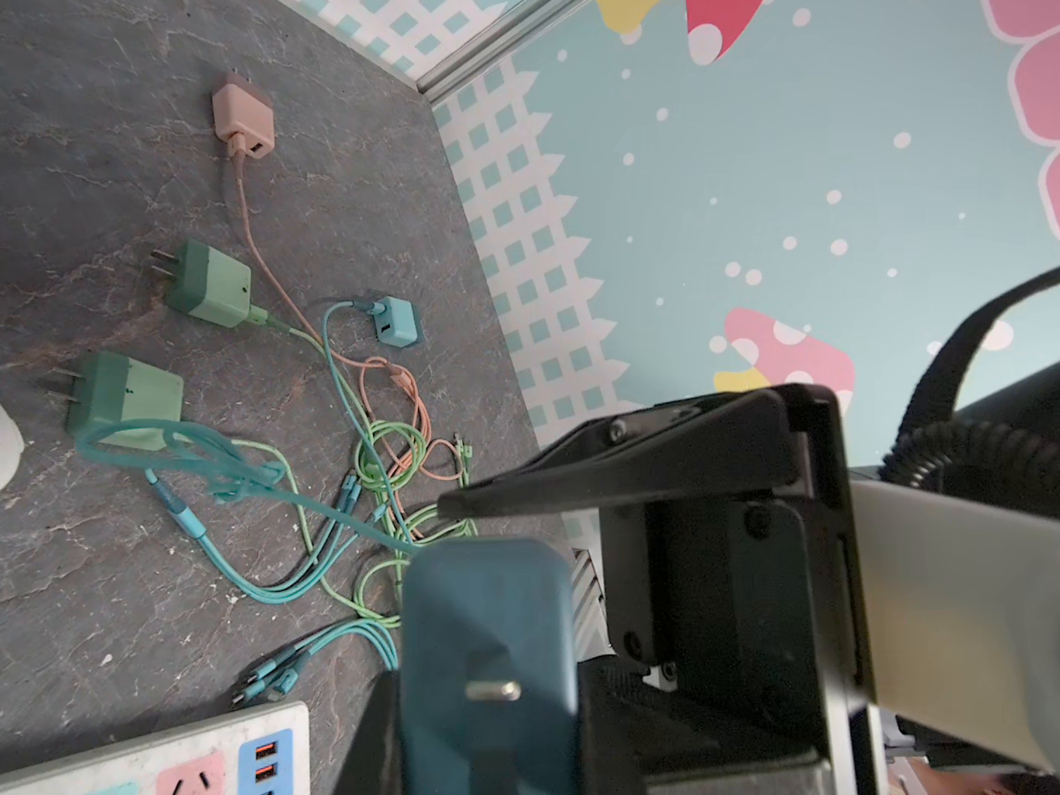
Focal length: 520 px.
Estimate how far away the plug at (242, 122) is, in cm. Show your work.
Real span ~ 5.7 cm
Opposite edges: (241, 78), (244, 153)
Apparent span = sqrt((244 - 241)**2 + (153 - 78)**2) = 75 px
Depth = focal length * real span / apparent span = 520 * 5.7 / 75 = 39.5 cm
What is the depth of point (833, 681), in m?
0.116
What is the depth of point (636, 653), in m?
0.160
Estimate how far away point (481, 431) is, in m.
0.657
